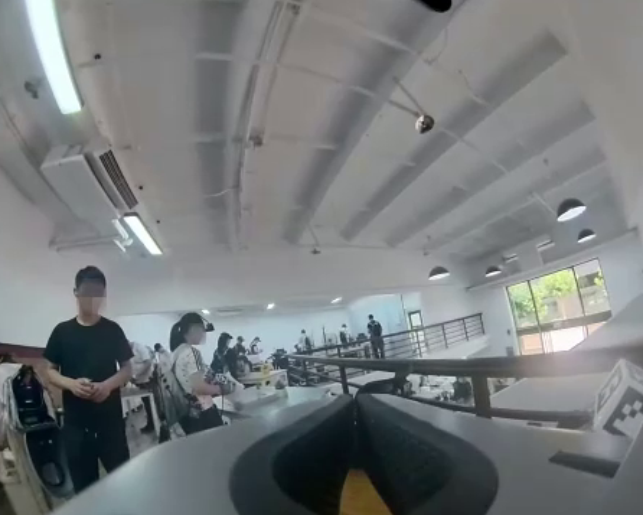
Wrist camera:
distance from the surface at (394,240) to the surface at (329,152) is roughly 10 ft
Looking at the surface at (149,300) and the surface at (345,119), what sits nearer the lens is the surface at (345,119).
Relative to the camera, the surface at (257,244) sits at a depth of 15 ft.
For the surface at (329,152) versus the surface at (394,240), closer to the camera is the surface at (329,152).
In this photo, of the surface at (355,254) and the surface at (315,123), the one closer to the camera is the surface at (315,123).
